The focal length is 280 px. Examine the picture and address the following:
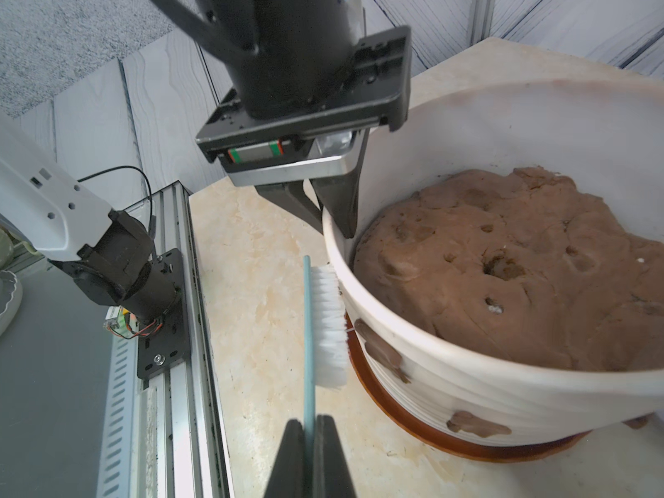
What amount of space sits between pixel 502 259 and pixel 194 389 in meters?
0.330

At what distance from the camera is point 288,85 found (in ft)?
0.360

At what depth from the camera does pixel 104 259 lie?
275mm

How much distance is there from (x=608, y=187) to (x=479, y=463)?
0.672 ft

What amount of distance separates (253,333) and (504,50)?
0.659m

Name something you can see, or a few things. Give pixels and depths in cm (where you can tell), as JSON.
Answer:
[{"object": "teal-handled white-bristle brush", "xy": [329, 323]}, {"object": "cream-white ribbed ceramic pot", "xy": [534, 392], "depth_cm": 10.4}]

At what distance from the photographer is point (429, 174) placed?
245 millimetres

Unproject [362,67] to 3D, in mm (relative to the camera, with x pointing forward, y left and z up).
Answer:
(119, -12, 70)

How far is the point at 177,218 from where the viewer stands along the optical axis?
502 millimetres

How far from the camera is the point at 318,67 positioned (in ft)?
0.355

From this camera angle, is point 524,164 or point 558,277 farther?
point 524,164

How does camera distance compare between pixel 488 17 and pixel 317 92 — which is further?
pixel 488 17

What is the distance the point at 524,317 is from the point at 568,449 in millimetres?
137

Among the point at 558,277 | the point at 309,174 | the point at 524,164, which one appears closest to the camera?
the point at 309,174

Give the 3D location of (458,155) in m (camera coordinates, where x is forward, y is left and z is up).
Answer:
(0.238, -0.100, 0.069)

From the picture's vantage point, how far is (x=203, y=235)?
46.5cm

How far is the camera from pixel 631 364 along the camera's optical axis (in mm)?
147

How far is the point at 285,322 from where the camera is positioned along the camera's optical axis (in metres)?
0.330
